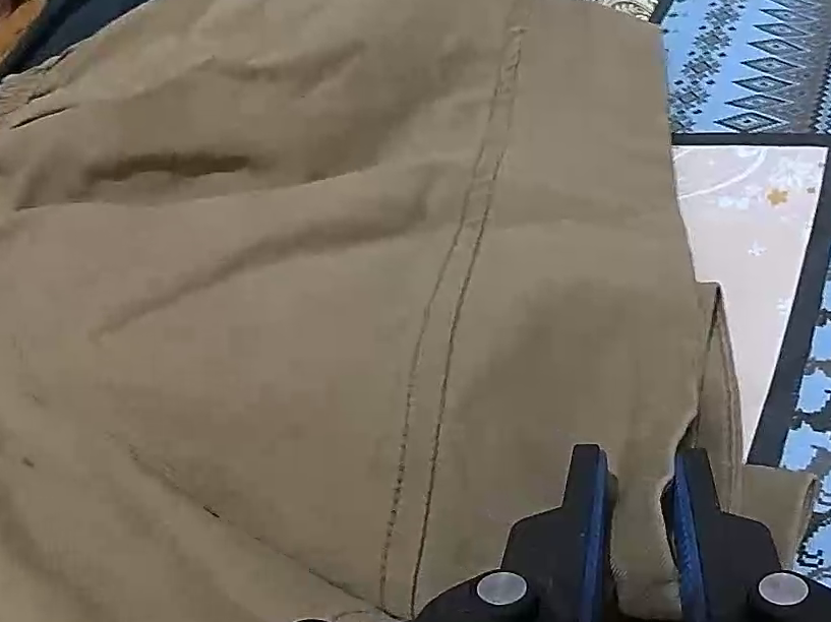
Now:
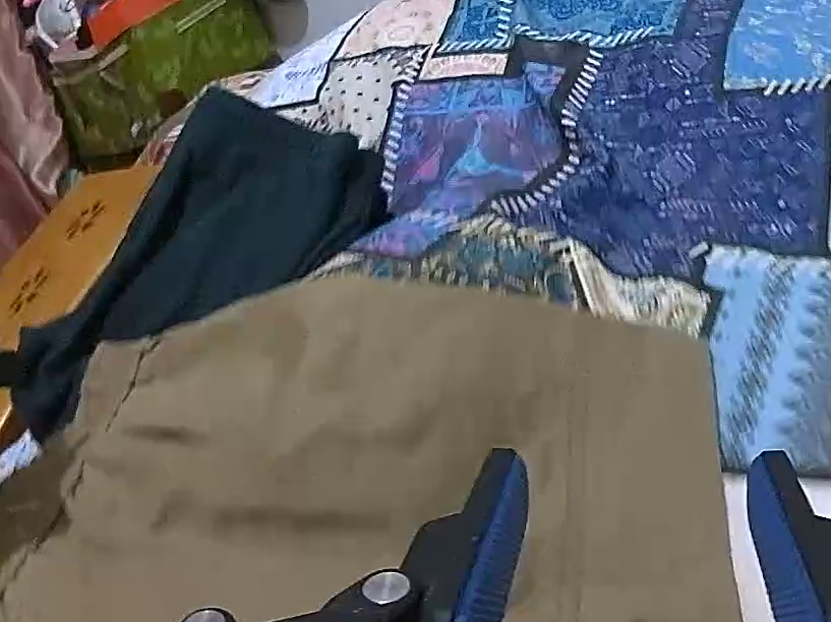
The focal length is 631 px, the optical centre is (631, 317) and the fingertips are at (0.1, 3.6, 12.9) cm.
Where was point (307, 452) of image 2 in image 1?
[195, 92]
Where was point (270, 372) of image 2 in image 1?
[171, 41]
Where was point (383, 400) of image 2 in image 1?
[288, 42]
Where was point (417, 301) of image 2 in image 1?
out of view
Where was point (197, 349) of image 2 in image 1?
[103, 44]
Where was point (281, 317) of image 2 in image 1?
out of view
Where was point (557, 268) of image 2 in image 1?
out of view
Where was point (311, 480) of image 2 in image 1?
[195, 120]
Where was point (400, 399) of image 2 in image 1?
[306, 42]
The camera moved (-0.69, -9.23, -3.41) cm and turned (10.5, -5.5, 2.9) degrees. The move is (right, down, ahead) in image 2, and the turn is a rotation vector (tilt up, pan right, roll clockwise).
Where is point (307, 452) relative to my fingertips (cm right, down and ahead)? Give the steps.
Match in image 1: (195, 92)
Lens distortion: too large to triangulate
Depth: about 22.9 cm
Right of the camera: about -13.2 cm
Down from the camera: about 5.5 cm
From the fingertips = (right, down, depth) - fingertips = (-13.2, 5.5, 22.9) - (0.1, 3.6, 12.9) = (-13.3, 1.9, 10.0) cm
If I closed now, would that point be between the fingertips? no
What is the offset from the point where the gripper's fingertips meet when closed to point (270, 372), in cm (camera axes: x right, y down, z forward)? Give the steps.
Match in image 1: (171, 41)
Lens distortion: too large to triangulate
Depth: about 25.4 cm
Right of the camera: about -16.6 cm
Down from the camera: about 2.5 cm
From the fingertips = (right, down, depth) - fingertips = (-16.6, 2.5, 25.4) - (0.1, 3.6, 12.9) = (-16.7, -1.1, 12.5) cm
If I closed now, would that point be between the fingertips? no
